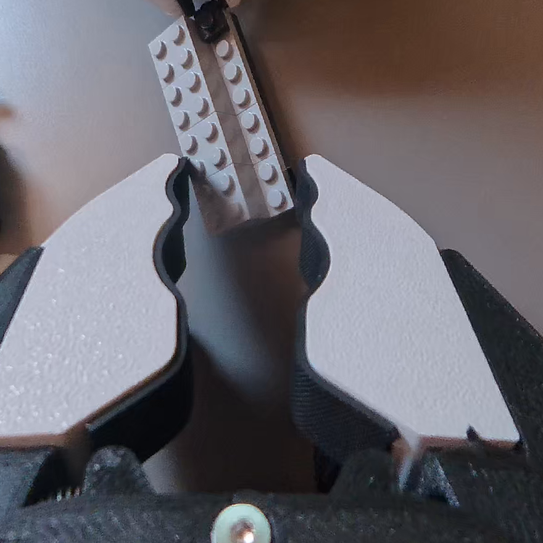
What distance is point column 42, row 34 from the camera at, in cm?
15.2 centimetres

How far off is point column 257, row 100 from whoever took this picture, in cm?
13.7 centimetres

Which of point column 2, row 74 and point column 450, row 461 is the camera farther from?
point column 2, row 74

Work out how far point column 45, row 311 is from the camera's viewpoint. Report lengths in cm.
8.0 centimetres

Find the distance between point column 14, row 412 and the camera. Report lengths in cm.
6.7 centimetres

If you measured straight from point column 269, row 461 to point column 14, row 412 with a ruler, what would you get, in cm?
8.9 centimetres

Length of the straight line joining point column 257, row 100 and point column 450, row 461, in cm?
10.4 centimetres

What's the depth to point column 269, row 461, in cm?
14.3 centimetres

